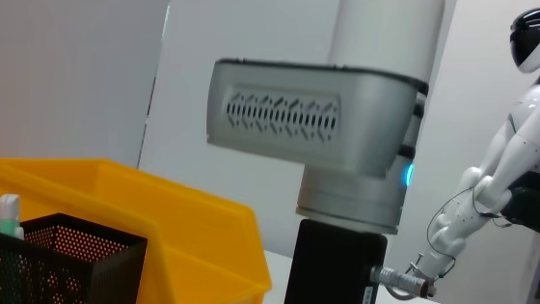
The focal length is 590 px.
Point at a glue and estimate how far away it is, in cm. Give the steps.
Pixel: (10, 221)
Opposite edges: (10, 194), (10, 235)
Apparent span = 235 - 194 = 41 px
Real span ≈ 2.5 cm
Depth = focal length × real span / apparent span = 590 × 2.5 / 41 = 36.0 cm
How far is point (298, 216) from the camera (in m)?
0.859
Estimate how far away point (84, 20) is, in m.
0.684
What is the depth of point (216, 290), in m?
0.515
